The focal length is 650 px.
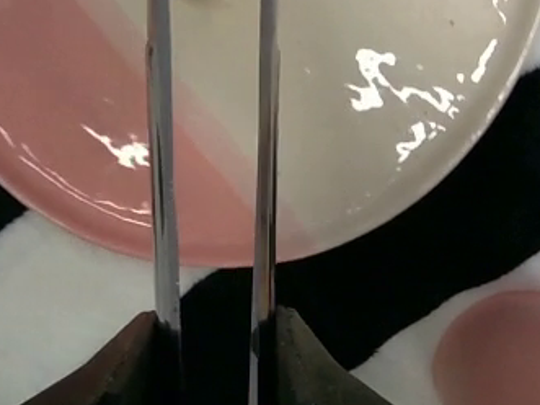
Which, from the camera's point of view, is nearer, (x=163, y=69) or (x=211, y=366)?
(x=163, y=69)

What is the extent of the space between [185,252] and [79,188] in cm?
4.3

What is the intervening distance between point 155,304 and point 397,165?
0.100 meters

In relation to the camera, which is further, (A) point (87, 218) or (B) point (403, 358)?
(B) point (403, 358)

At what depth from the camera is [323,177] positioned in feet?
0.738

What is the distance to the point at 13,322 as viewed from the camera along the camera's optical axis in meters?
0.238

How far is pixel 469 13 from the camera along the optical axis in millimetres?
212

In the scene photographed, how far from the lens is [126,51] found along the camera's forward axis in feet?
0.701

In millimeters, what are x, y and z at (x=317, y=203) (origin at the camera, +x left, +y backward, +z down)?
(-16, -227, 0)

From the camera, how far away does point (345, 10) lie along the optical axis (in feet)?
0.695

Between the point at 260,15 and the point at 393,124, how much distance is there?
57 mm

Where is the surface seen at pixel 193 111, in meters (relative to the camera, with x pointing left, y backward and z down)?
(0.026, -0.219, -0.030)

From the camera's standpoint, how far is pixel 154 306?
234 millimetres

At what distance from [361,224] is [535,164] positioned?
0.207ft

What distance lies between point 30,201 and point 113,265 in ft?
0.121

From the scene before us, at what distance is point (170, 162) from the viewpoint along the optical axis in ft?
0.731

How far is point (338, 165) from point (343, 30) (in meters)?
0.044

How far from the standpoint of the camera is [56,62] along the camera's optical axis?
0.701ft

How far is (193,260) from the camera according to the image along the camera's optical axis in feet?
0.756

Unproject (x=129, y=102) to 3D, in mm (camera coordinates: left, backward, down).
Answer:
(47, -218, -34)

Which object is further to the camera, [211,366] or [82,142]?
[211,366]
